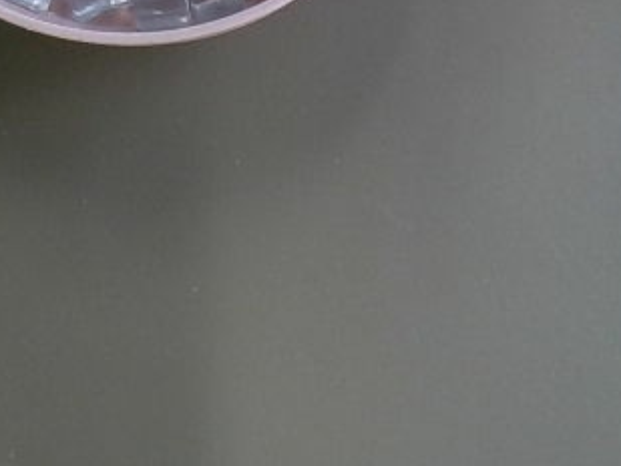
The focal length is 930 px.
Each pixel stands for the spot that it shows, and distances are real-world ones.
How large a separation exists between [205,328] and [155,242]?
4.1cm

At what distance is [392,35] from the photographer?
378mm

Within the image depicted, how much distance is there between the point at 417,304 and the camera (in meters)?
0.379

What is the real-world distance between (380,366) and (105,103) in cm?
15.5

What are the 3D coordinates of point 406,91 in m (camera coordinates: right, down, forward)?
(0.039, -0.058, 0.378)

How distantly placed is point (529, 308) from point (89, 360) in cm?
18.0

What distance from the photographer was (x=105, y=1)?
31.8 centimetres

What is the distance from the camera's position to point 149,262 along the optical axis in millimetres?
377

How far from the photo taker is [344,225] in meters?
0.378

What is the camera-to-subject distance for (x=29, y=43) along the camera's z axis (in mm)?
376

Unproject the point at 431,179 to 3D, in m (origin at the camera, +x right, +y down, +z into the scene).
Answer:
(0.049, -0.022, 0.379)

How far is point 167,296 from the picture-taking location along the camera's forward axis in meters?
0.377

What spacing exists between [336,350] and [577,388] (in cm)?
9.8

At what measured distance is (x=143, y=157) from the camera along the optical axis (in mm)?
377

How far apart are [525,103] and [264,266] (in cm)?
12.4

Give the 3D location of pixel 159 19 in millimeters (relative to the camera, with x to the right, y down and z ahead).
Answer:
(-52, -74, 318)

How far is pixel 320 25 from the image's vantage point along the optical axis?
37.7 cm

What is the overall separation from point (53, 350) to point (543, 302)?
0.200 metres
